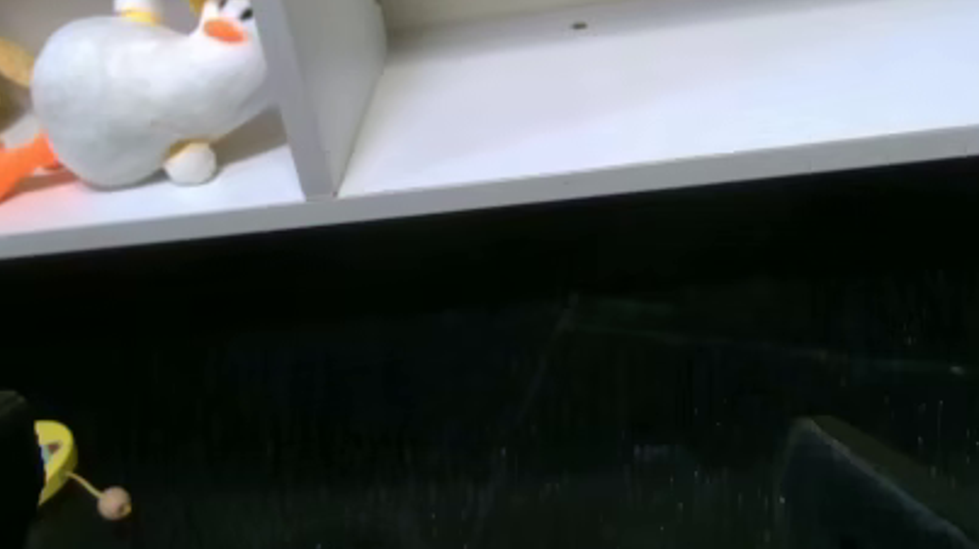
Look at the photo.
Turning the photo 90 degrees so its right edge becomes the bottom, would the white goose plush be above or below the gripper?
above
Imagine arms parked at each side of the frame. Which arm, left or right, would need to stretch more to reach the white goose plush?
right
